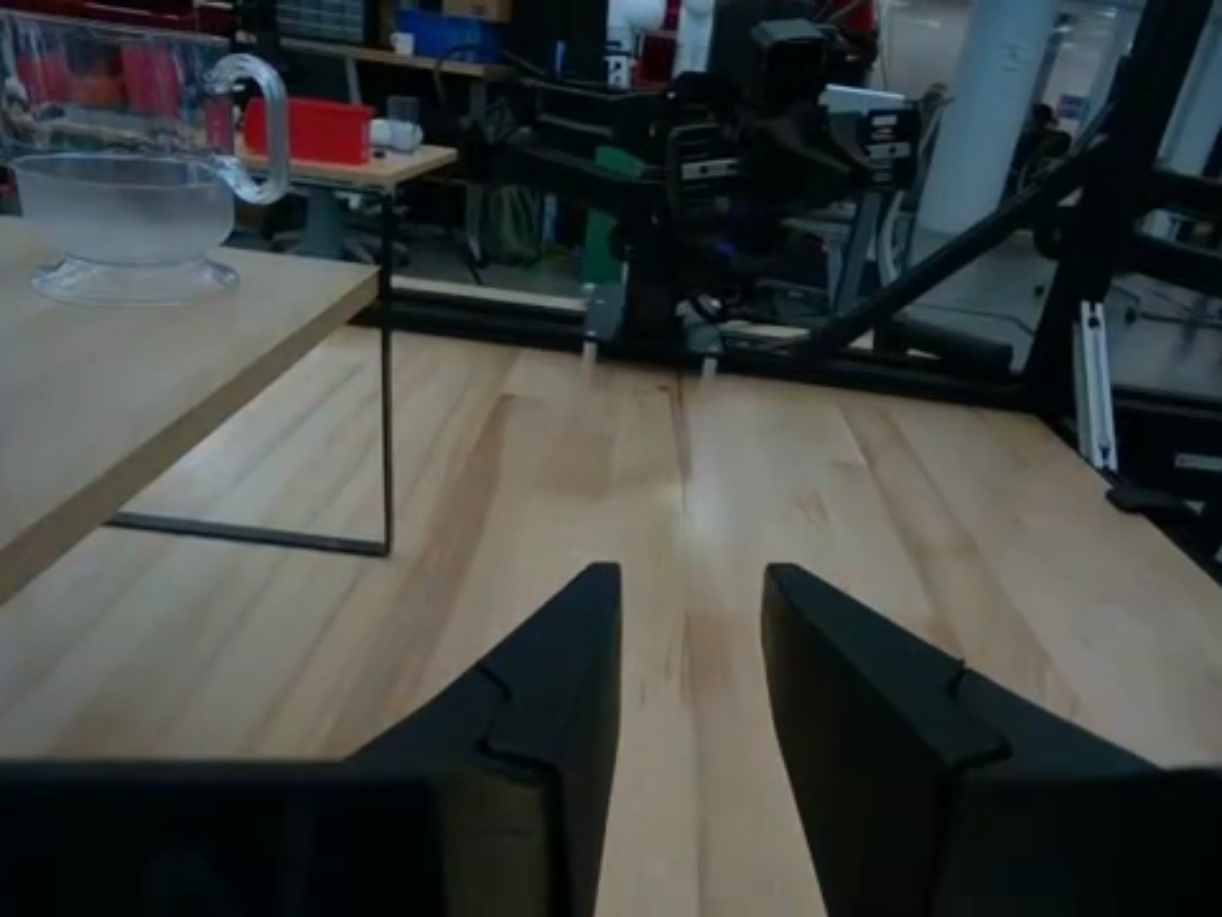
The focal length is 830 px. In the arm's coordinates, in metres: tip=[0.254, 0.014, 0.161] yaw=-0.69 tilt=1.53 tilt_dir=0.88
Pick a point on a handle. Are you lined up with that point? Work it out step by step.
Handle: at (238, 67)
Where the gripper would land if it went straight down: below the image
Gap right in the image ≈ -0.147 m
Gap up in the image ≈ 0.202 m
Image right, in the arm's axes = (cos(yaw), sin(yaw)) = (cos(-0.69), sin(-0.69)) = (0.771, -0.637)
Image up, in the arm's axes = (-sin(yaw), cos(yaw)) = (0.637, 0.771)
Move = gap right × image right + gap up × image up = -0.147 × (0.771, -0.637) + 0.202 × (0.637, 0.771) = (0.015, 0.249) m
Goal = tip + move = (0.254, 0.014) + (0.015, 0.249) = (0.269, 0.263) m
Length of the move = √(0.015² + 0.249²) = 0.249 m
Lined up (within 0.02 m)? 0.249 ≥ 0.02, so no
